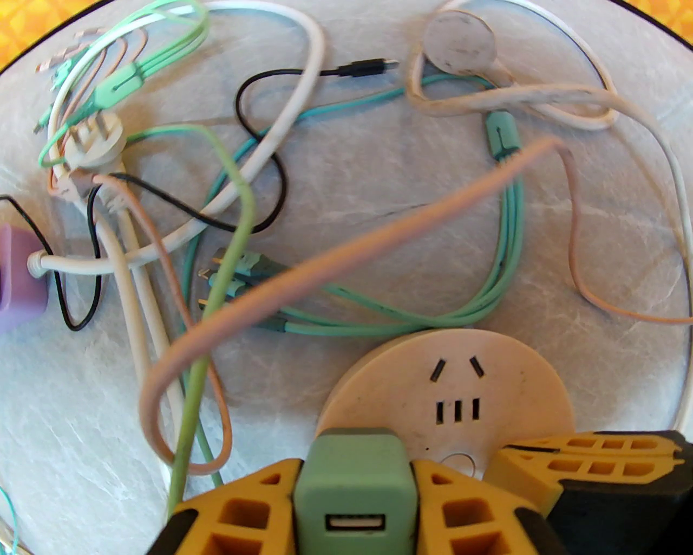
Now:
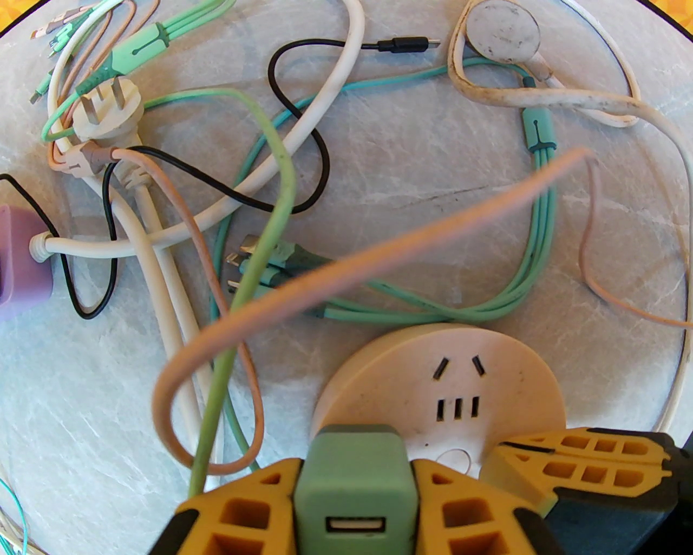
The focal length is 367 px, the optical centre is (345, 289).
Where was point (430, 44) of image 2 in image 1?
[387, 65]
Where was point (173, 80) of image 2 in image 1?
[155, 114]
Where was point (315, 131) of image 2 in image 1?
[276, 155]
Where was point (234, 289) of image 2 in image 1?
[202, 305]
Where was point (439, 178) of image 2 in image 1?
[396, 194]
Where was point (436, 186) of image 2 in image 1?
[392, 202]
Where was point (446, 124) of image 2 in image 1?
[404, 142]
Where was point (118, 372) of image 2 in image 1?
[100, 381]
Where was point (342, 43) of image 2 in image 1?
[302, 71]
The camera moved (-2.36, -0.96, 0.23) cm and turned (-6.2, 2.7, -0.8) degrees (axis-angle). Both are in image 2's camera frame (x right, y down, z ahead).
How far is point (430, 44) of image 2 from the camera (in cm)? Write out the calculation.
Same point in image 1: (387, 65)
Lens distortion: too large to triangulate
Depth ≈ 13.7 cm
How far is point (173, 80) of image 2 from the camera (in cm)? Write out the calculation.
Same point in image 1: (155, 114)
Lens distortion: too large to triangulate
Depth ≈ 13.6 cm
